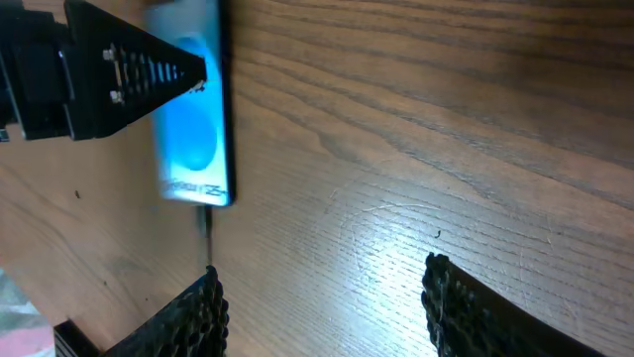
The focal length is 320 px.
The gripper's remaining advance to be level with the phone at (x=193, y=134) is 17.0 centimeters.
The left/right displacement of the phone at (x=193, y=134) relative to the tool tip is 9.6 centimeters to the left.
